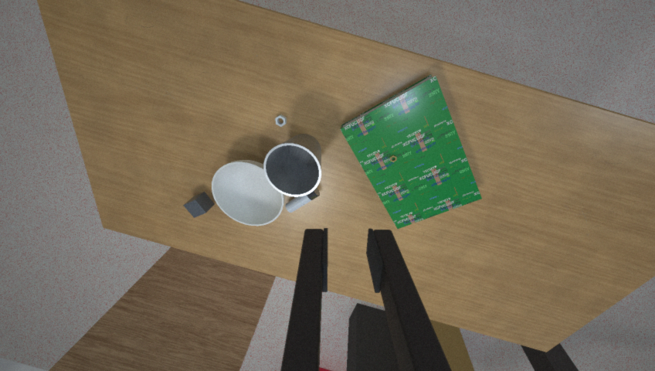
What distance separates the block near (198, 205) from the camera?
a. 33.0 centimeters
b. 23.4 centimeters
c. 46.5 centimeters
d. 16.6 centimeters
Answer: c.
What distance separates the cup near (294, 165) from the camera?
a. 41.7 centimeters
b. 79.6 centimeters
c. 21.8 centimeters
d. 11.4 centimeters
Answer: a.
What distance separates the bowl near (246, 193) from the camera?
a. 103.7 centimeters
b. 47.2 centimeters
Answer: b.
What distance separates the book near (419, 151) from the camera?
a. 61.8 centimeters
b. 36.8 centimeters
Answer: b.
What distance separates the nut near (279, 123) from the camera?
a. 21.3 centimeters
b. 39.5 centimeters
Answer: b.
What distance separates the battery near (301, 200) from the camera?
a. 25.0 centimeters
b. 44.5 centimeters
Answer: b.
